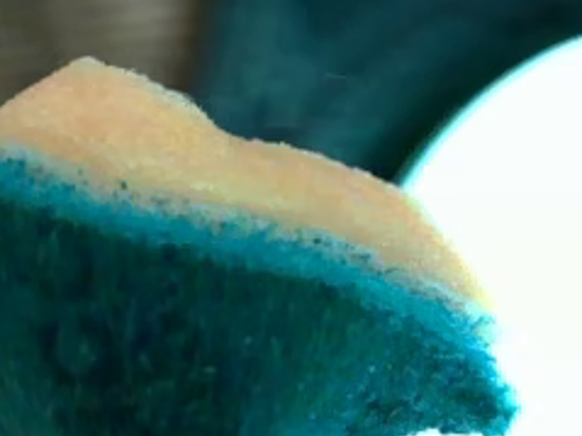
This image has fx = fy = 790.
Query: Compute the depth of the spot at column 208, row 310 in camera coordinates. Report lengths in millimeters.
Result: 70 millimeters.
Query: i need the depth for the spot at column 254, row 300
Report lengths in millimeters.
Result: 73 millimeters.
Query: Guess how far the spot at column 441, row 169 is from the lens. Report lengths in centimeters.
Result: 24.1 centimeters.
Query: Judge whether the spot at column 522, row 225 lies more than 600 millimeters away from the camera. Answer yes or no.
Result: No.
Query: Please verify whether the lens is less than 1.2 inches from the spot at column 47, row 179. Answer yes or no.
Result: No.
